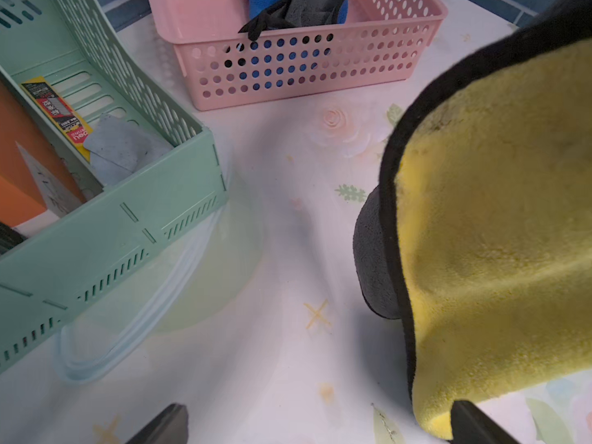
(1) What lateral offset do the fingertips have to make up to be aligned with the green file organizer at 40,31? No need to be exact.
Solution: left: 29 cm
(2) how far ahead of the gripper tips is the green file organizer at 40,31 along its axis
No need to be exact.
Solution: 29 cm
